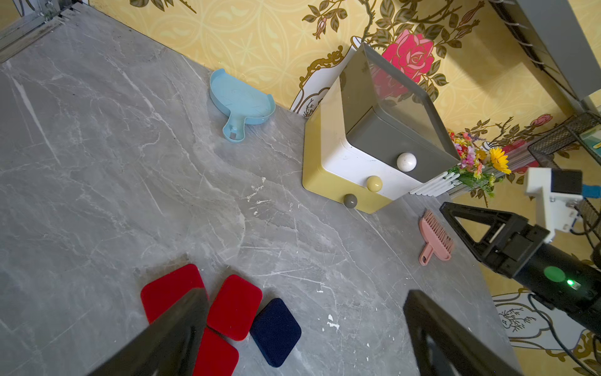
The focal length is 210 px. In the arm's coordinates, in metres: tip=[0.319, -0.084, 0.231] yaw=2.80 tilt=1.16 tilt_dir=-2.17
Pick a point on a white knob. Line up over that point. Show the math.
White knob: pixel (405, 161)
Spot straight below the gripper: (212, 325)
Error right in the image ≈ 0.216 m
Error up in the image ≈ 0.206 m
Image right, in the arm's axes = (cos(yaw), sin(yaw)) = (cos(2.80), sin(2.80)) = (-0.942, 0.335)
Image up, in the arm's axes = (-sin(yaw), cos(yaw)) = (-0.335, -0.942)
Move = error right × image right + error up × image up = 0.216 × (-0.942, 0.335) + 0.206 × (-0.335, -0.942) = (-0.272, -0.122) m
Goal = tip + move = (0.319, -0.084) + (-0.272, -0.122) = (0.047, -0.206) m
Distance to move = √((-0.272)² + (-0.122)²) = 0.298 m
Lined up to begin with (within 0.02 m)? 0.298 ≥ 0.02, so no
